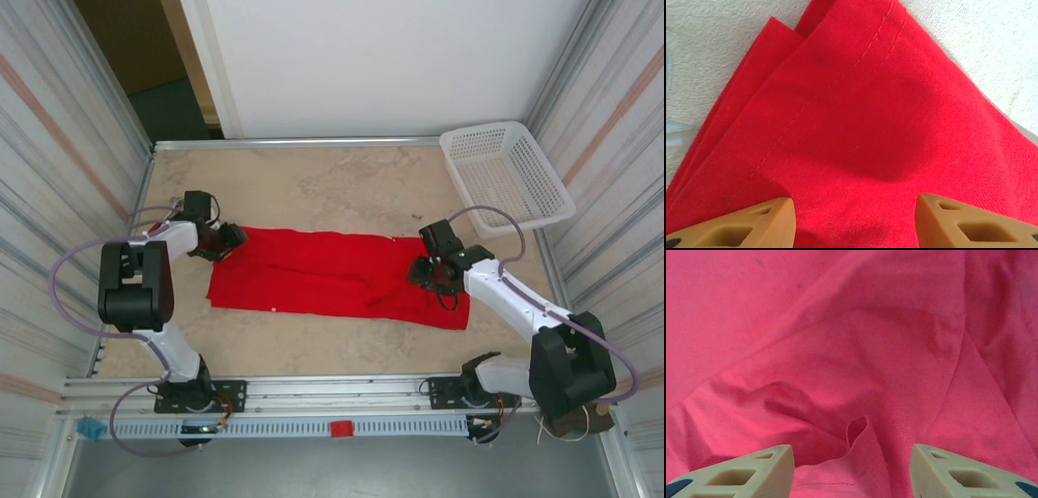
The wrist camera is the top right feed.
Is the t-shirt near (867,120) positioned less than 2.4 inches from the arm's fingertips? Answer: Yes.
